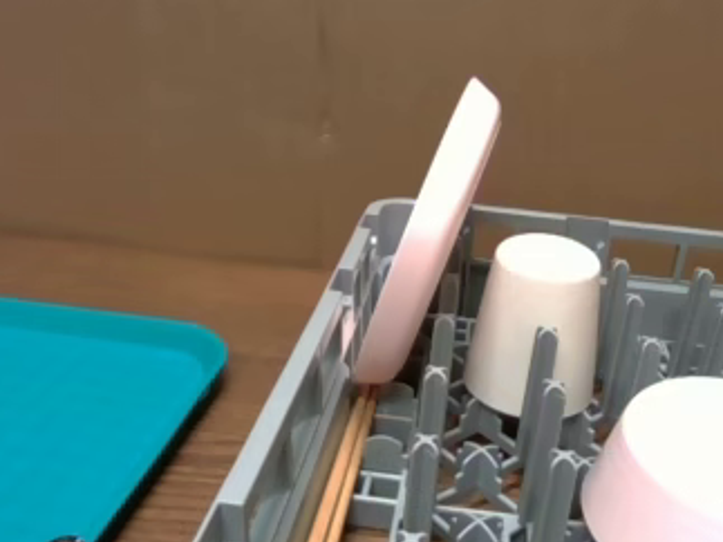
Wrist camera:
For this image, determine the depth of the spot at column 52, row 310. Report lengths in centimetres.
~52.6 cm
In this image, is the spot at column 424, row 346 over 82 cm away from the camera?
no
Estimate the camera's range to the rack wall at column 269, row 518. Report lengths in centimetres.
~25.2 cm
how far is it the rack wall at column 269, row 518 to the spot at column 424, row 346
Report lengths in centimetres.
~20.2 cm
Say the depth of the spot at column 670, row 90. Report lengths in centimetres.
~53.6 cm
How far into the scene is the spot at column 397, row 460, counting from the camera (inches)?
~14.7 in
